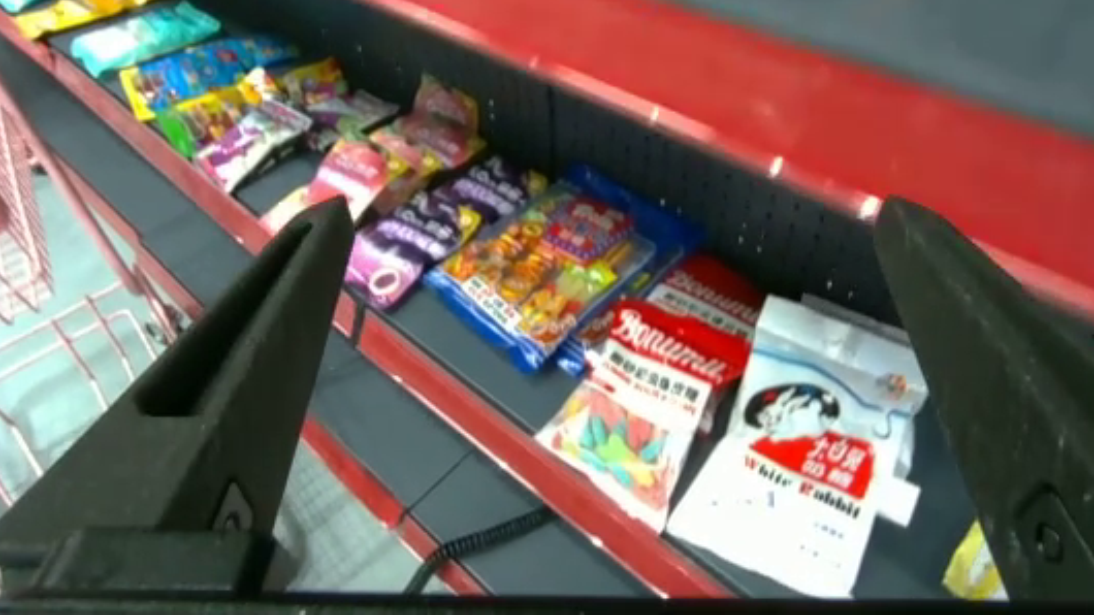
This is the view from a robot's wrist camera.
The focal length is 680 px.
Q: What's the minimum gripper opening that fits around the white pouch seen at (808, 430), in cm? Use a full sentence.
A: Edge to edge, the white pouch seen at (808, 430) spans 14.7 centimeters.
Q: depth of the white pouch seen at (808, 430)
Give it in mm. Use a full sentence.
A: From where the picture was taken, the white pouch seen at (808, 430) is about 526 millimeters away.
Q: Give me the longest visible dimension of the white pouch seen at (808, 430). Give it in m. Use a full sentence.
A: In the real world, the longest dimension of the white pouch seen at (808, 430) is about 0.223 meters.
